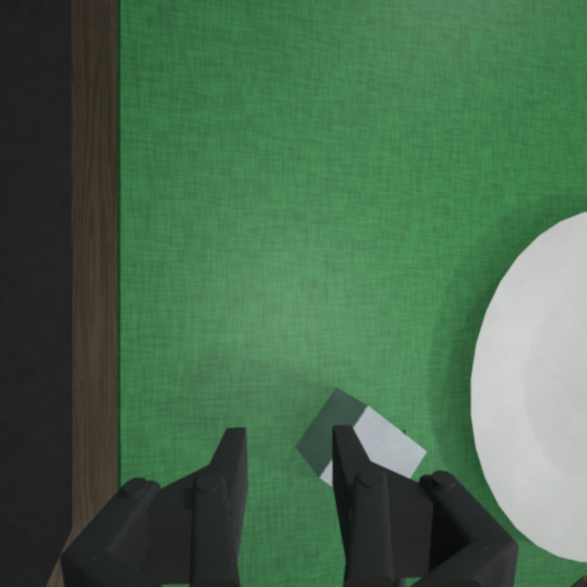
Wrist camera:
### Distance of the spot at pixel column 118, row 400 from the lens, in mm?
It's about 203 millimetres away.

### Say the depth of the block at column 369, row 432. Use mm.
It's roughly 197 millimetres from the lens.

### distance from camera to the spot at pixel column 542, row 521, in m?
About 0.264 metres.

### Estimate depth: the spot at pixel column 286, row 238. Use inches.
Maybe 8.9 inches.

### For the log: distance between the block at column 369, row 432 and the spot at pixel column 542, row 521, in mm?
The distance is about 168 millimetres.

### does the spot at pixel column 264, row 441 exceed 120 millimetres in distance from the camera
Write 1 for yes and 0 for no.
1

